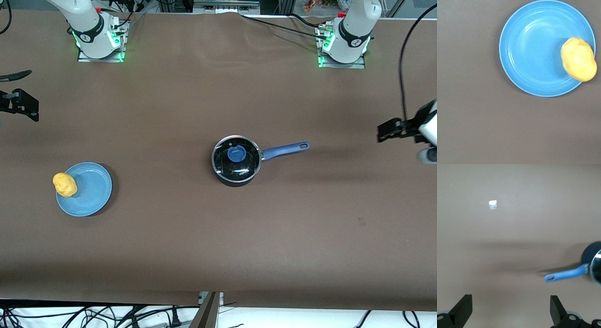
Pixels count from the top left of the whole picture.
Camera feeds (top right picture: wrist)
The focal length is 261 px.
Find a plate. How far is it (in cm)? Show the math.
Pixel: (535, 49)
Edge pixels: (523, 91), (568, 4)
Apparent size = √((568 − 523)² + (91 − 4)²) = 98 px
True size ≈ 20.2 cm
Depth = focal length × true size ÷ apparent size = 261 × 20.2 ÷ 98 = 53.8 cm
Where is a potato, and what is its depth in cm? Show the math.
Pixel: (579, 60)
Edge pixels: (568, 39), (588, 80)
Apparent size = √((588 − 568)² + (80 − 39)²) = 46 px
True size ≈ 9.1 cm
Depth = focal length × true size ÷ apparent size = 261 × 9.1 ÷ 46 = 51.6 cm
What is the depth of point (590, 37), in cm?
54.5
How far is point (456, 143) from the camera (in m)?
0.584
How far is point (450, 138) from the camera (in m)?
0.582
